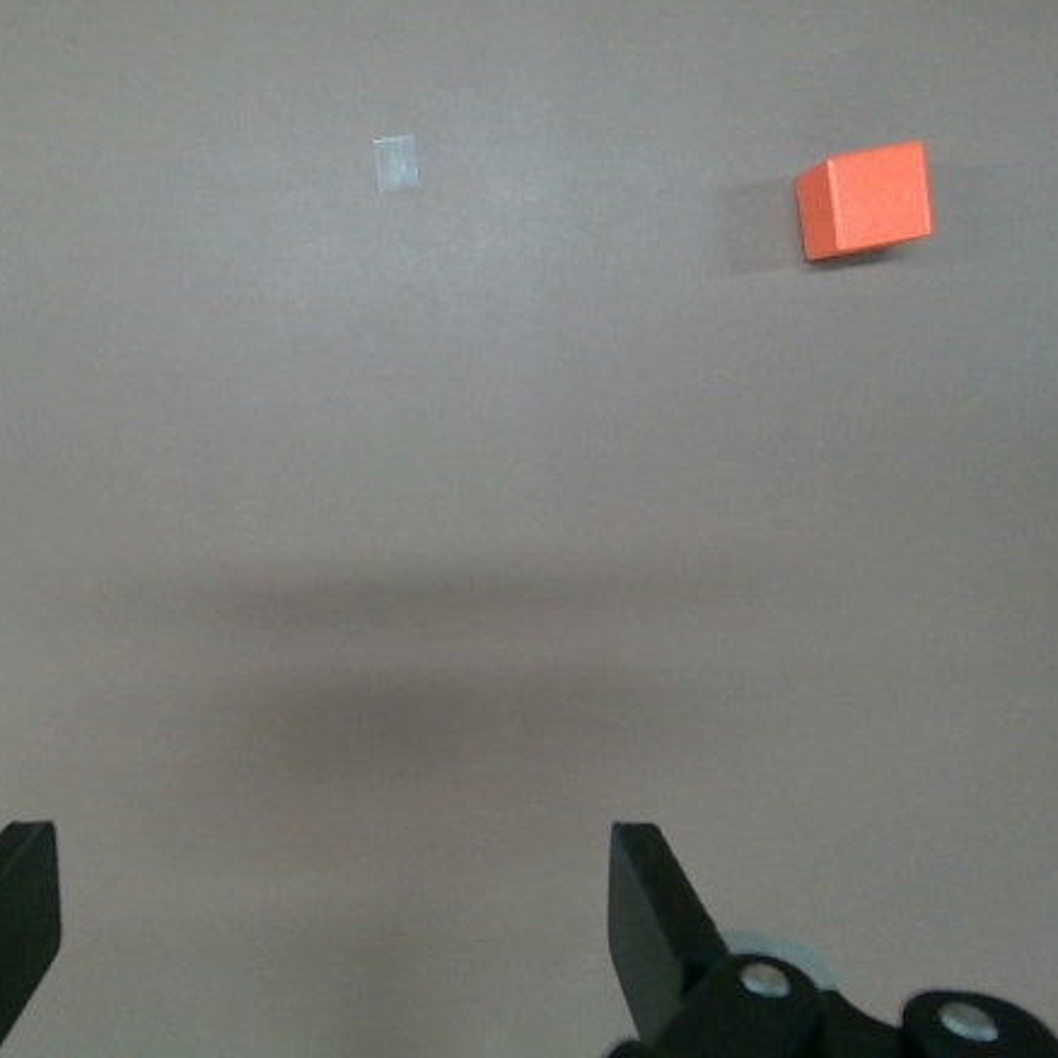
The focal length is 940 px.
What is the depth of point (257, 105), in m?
0.540
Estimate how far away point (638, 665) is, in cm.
57.1
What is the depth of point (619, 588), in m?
0.566
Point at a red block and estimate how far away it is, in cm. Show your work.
Position in the image: (863, 199)
Endpoints: (856, 154), (873, 246)
Size in pixels = √((873 − 856)² + (246 − 154)²) = 94 px
Physical size ≈ 4.9 cm
Depth = focal length × physical size / size in pixels = 940 × 4.9 / 94 = 49.0 cm
